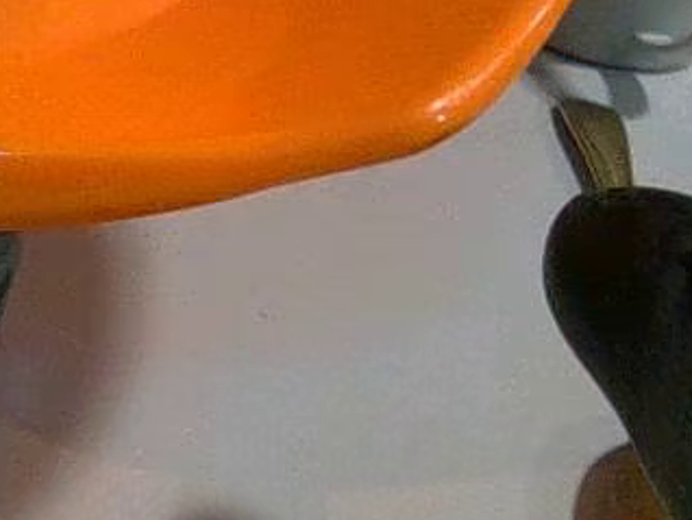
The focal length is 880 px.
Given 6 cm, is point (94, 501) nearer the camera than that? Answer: no
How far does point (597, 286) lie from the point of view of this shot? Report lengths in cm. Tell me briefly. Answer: The camera is separated from point (597, 286) by 9.6 cm.
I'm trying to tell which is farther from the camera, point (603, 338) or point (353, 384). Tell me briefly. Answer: Between point (603, 338) and point (353, 384), the greater distance from the camera belongs to point (353, 384).
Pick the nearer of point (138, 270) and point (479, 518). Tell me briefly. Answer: Looking at point (138, 270) and point (479, 518), what sits nearer the lens is point (479, 518).
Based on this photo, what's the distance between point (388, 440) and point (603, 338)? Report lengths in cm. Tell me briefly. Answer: From point (388, 440) to point (603, 338) it is 6.9 cm.
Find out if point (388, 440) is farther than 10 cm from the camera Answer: yes
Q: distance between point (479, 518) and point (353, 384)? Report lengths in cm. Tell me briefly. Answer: In the real scene, point (479, 518) and point (353, 384) are separated by 3.2 cm, point to point.
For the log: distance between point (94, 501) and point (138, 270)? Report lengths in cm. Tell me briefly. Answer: The estimated distance from point (138, 270) to point (94, 501) is 5.4 cm.
